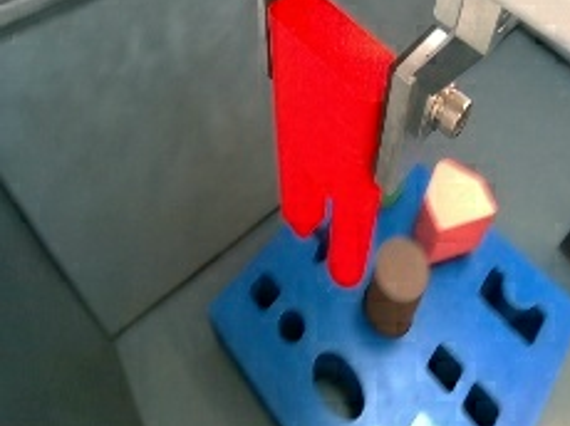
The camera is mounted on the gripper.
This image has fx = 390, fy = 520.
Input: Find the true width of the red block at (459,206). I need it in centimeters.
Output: Maybe 5.2 cm.
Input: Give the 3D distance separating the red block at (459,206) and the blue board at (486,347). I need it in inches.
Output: approx 3.5 in
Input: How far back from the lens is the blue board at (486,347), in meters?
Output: Depth: 0.312 m.
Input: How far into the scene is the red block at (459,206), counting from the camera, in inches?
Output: Close to 12.3 in.
